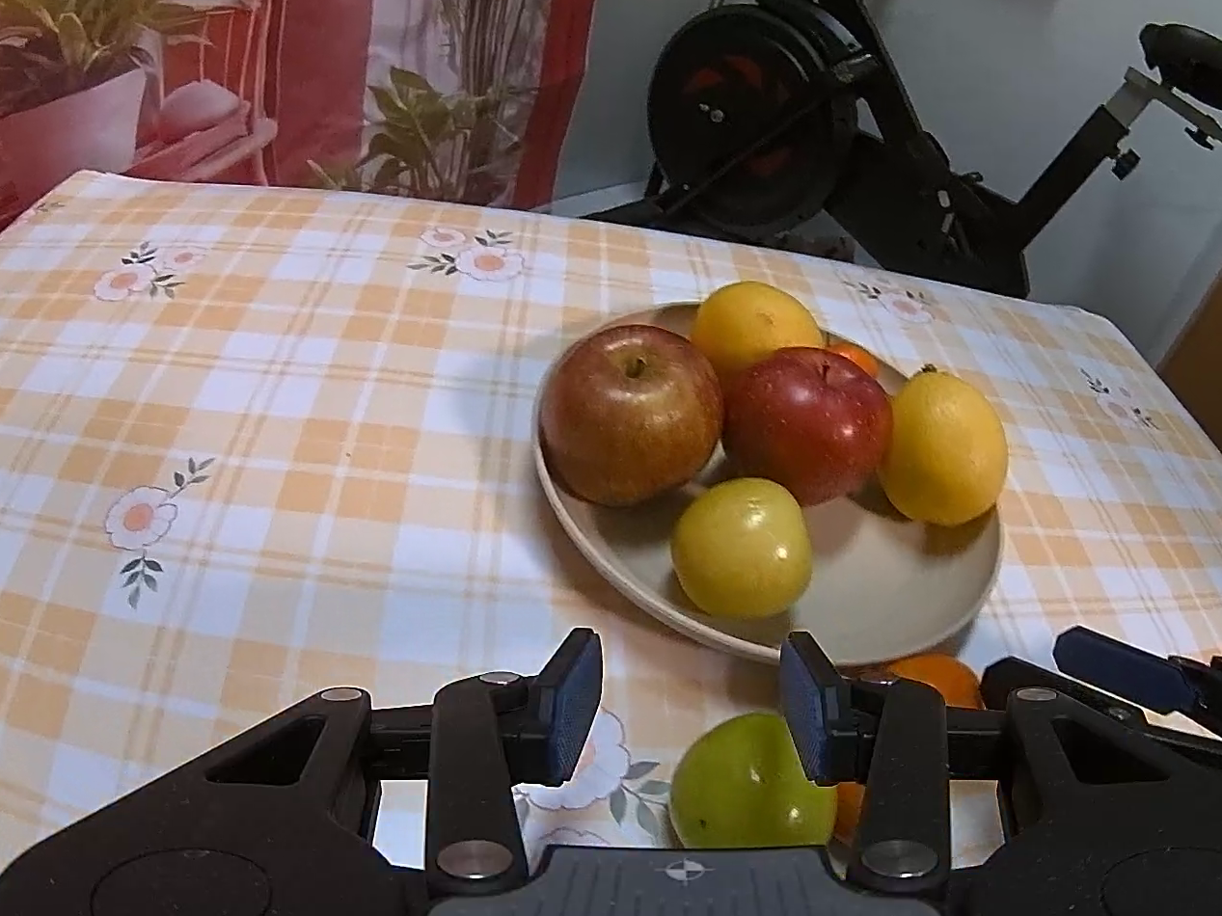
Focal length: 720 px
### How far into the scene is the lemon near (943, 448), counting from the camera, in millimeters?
Looks like 273 millimeters.

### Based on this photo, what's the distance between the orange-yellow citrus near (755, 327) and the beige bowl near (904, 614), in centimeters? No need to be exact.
Close to 13 centimeters.

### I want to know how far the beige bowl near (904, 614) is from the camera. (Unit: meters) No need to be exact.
About 0.26 meters from the camera.

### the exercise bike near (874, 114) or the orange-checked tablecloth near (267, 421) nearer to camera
The orange-checked tablecloth, it seems.

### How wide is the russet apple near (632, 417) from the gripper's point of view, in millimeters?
That'd be about 64 millimeters.

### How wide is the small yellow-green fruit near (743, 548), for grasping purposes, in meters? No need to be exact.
Somewhere near 0.05 meters.

